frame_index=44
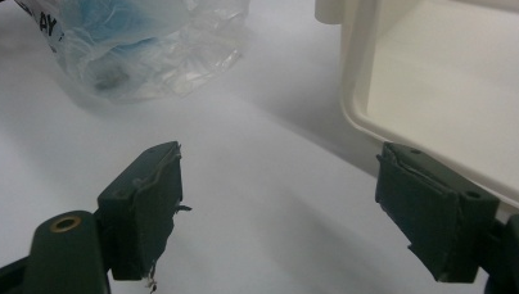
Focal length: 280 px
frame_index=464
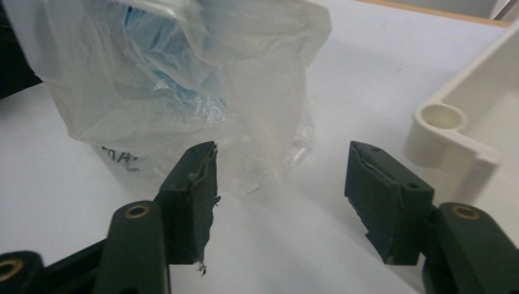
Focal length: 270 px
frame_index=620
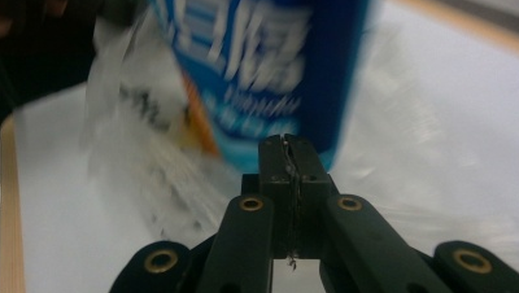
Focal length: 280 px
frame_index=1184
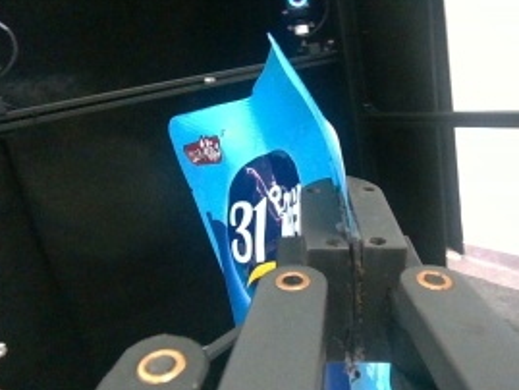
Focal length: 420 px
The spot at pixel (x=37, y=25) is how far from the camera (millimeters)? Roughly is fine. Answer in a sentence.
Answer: It's about 1063mm away.
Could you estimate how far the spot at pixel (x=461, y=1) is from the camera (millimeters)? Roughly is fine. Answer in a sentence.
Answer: I'd say 1516mm.
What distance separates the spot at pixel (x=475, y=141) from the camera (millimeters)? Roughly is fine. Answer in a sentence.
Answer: It's roughly 1656mm from the lens.
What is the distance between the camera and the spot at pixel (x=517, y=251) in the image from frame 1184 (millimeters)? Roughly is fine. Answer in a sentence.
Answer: It's about 1653mm away.
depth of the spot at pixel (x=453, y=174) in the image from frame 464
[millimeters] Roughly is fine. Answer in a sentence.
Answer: I'd say 108mm.
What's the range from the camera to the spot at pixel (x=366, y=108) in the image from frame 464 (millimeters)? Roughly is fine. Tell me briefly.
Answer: Around 243mm.
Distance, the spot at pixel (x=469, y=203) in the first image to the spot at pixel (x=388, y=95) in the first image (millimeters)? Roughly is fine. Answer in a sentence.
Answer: My estimate is 135mm.
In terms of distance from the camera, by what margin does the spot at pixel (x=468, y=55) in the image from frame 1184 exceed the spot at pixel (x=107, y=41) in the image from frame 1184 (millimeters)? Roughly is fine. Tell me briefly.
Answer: Just about 438mm.
